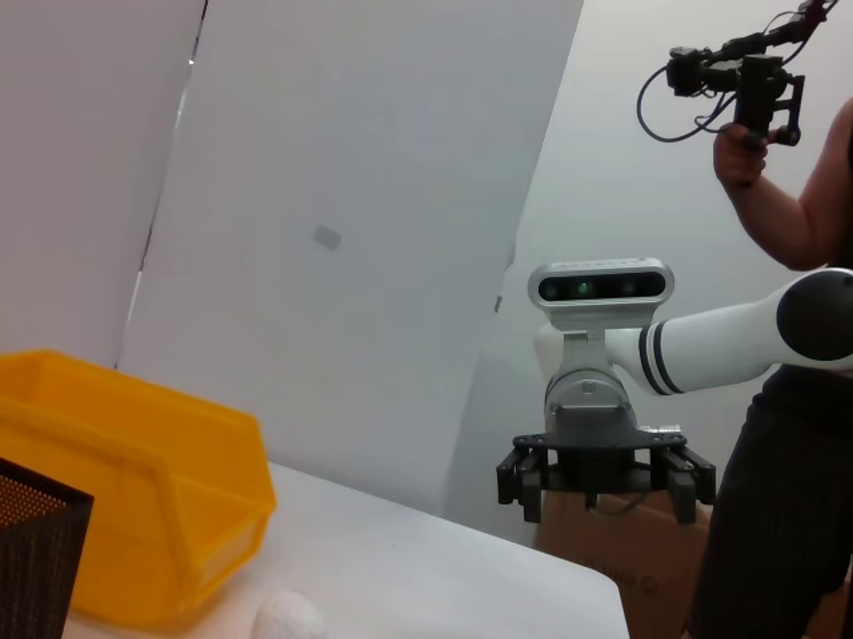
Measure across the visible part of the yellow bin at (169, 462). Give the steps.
Real span ≈ 16.9 cm
Edge pixels: (79, 608), (153, 384)
Span in the image = √((153 − 79)² + (608 − 384)²) = 236 px
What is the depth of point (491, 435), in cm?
280.3
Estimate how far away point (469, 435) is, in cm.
281.1
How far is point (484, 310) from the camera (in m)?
0.89
